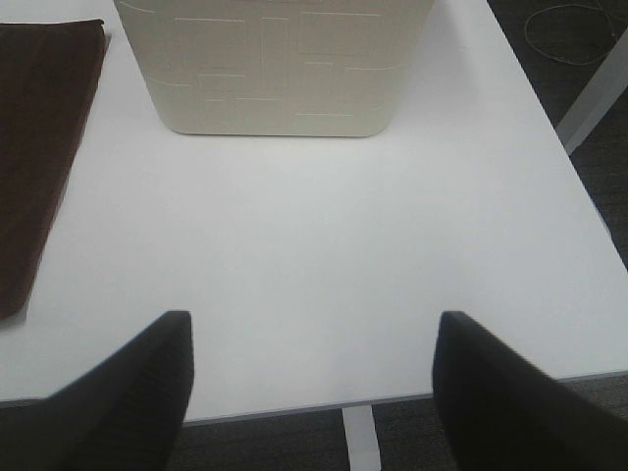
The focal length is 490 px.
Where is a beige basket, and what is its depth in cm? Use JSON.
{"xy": [276, 68], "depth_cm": 37.6}
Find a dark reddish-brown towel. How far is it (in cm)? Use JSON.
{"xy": [51, 63], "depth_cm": 48.6}
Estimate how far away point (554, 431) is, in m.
0.070
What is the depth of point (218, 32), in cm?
34.5
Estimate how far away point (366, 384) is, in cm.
34.4
